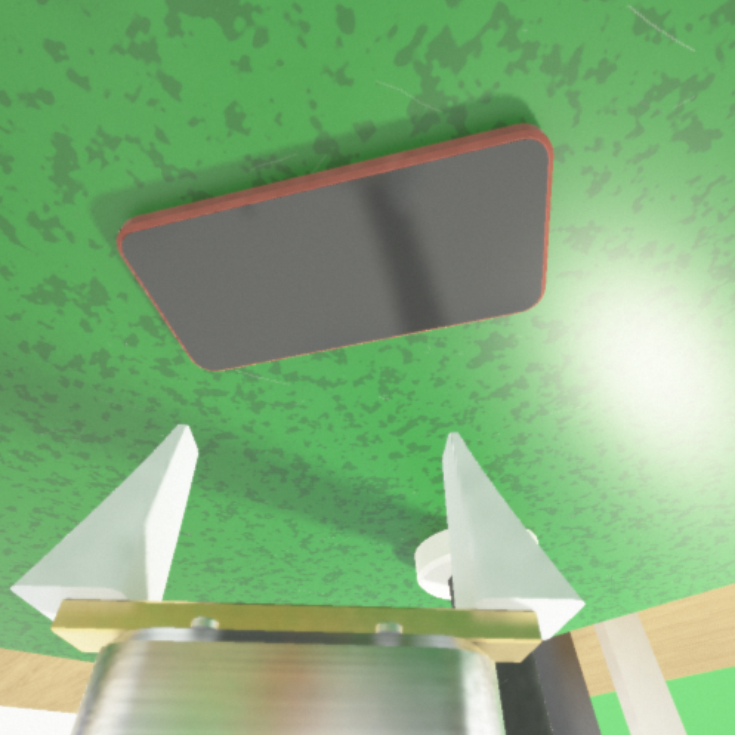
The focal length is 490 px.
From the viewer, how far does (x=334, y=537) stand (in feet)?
1.094

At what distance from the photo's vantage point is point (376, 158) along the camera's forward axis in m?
0.153

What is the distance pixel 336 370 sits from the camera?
220 millimetres

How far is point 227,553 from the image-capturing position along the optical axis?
344 mm

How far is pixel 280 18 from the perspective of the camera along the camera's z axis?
0.129 m

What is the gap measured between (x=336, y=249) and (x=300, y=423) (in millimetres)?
106

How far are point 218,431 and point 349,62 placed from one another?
0.572ft

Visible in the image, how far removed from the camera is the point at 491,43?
135 mm

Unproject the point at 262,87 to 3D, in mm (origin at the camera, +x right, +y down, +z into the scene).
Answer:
(-30, -78, 140)

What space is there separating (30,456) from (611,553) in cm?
39.4

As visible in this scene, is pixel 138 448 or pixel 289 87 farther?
pixel 138 448

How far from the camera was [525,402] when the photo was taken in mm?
242

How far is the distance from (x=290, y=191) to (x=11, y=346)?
0.140 m

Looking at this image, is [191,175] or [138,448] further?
[138,448]

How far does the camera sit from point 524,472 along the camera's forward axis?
28.6 centimetres

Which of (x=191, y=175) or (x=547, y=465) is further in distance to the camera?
(x=547, y=465)

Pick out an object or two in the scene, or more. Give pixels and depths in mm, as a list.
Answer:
- phone [352, 250]: 168 mm

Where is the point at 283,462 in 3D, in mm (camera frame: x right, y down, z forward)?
(-46, 52, 268)
